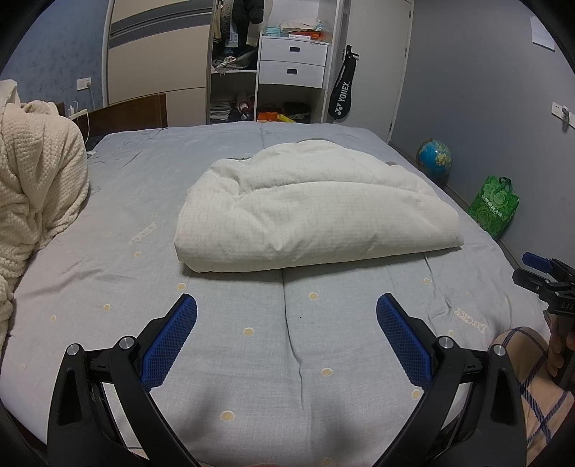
From the viewpoint of this photo, the spot at pixel x=441, y=195 is 0.607 metres away.
From the viewpoint of this photo, the spot at pixel x=210, y=324 is 0.245 metres away.
From the viewpoint of this photo, the spot at pixel x=163, y=82 is 1.092 metres away.
From the viewpoint of this photo, the spot at pixel x=198, y=198 is 0.307 metres away.
